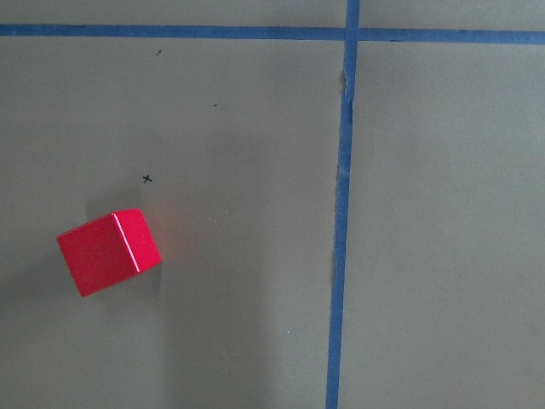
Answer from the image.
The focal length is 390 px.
Q: Is the spot at column 513, row 260 more distant from the camera than 20 cm?
(A) No (B) Yes
A: (B) Yes
Q: Guess how far the spot at column 67, row 341 is from the lens.
(A) 35 cm (B) 103 cm (C) 50 cm (D) 72 cm
A: (A) 35 cm
Q: How much distance separates the camera from the spot at column 150, row 246?
(A) 32 cm (B) 20 cm
A: (A) 32 cm
Q: The spot at column 67, row 341 from the spot at column 150, row 246, distance?
(A) 7 cm (B) 20 cm (C) 4 cm (D) 12 cm
A: (D) 12 cm
